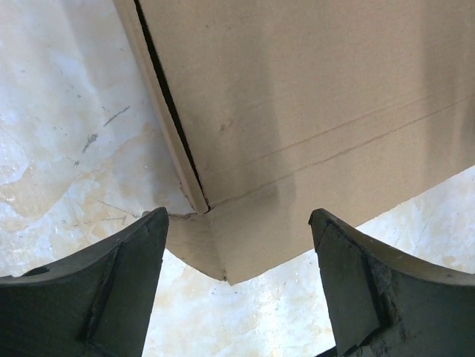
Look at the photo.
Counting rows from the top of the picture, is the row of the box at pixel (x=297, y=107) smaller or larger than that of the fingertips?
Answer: smaller
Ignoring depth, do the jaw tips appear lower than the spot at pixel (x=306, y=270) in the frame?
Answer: no
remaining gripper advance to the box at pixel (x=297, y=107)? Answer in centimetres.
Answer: 4.7 centimetres
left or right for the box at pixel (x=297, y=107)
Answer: right
